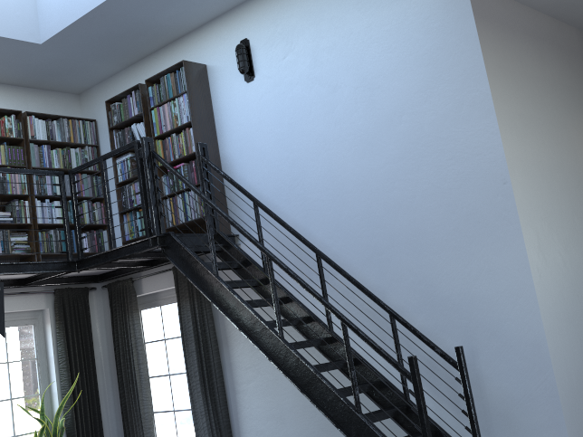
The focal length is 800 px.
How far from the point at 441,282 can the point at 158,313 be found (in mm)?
3260

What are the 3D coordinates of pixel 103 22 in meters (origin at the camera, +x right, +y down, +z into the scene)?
(-1.66, -1.74, 6.93)

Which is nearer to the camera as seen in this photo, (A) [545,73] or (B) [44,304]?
(A) [545,73]

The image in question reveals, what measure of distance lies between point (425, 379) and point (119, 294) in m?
3.60

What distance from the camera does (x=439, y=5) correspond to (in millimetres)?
5800

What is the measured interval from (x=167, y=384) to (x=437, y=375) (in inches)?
129

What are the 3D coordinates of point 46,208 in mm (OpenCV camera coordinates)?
(-2409, -95, 7735)

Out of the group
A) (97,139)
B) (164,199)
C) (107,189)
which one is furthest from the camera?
(97,139)

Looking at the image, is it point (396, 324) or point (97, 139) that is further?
point (97, 139)

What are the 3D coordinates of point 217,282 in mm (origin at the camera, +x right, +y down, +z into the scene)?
(-556, 482, 6025)

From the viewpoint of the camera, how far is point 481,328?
220 inches

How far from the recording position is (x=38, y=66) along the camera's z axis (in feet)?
25.1

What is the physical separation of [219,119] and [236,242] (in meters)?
1.14

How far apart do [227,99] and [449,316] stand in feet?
9.20

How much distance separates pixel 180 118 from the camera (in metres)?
7.18

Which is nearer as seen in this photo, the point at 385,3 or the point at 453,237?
the point at 453,237

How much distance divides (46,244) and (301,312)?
2871mm

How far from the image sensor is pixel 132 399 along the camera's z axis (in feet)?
25.7

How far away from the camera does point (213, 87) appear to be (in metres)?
7.29

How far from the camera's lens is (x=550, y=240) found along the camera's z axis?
18.8 feet

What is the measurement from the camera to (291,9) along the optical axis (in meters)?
6.70

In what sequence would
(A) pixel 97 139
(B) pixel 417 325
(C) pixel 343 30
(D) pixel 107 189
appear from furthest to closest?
(A) pixel 97 139 > (D) pixel 107 189 > (C) pixel 343 30 > (B) pixel 417 325

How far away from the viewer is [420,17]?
19.4ft
